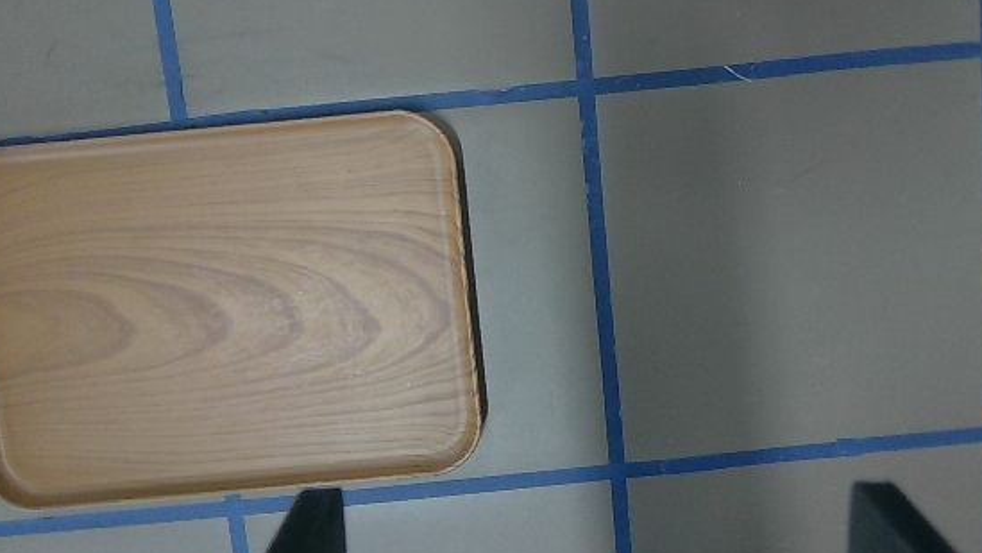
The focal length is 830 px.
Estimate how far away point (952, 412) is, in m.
0.522
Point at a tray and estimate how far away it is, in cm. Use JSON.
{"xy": [210, 308], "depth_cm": 50.8}
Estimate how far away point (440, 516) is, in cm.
52.7
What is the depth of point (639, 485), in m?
0.526
